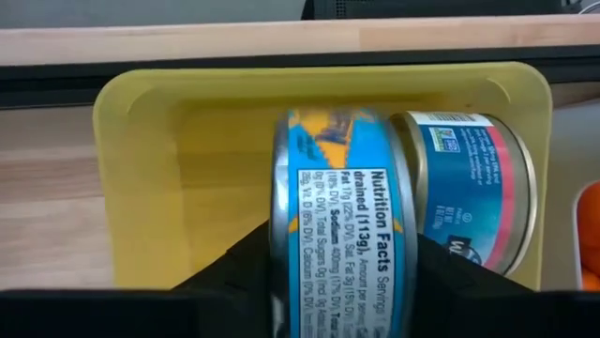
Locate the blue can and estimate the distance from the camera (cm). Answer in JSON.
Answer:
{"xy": [342, 225], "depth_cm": 7.1}

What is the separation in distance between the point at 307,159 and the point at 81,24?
7.06 inches

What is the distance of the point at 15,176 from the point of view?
0.17 metres

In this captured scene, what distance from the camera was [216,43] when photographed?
17.6 cm

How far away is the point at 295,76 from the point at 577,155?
0.14 metres

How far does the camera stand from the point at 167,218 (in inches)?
6.62

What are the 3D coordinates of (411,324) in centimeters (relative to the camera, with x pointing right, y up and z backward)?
(2.7, -3.8, -7.4)

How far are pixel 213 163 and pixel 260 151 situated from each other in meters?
0.03

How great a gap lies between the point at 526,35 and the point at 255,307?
23.0 cm

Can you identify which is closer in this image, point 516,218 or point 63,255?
point 516,218

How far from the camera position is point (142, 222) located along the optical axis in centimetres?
14.1

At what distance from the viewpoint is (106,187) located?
117mm

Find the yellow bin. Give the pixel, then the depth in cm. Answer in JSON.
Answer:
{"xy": [151, 141], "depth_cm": 15.4}

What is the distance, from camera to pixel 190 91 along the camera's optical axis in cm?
14.3

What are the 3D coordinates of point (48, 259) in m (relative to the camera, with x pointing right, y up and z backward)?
(-0.154, -0.053, -0.181)

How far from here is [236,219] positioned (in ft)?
0.62

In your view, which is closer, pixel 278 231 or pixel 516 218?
pixel 278 231

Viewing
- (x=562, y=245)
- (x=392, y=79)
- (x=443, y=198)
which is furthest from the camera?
(x=562, y=245)

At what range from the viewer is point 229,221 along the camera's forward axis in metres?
0.19
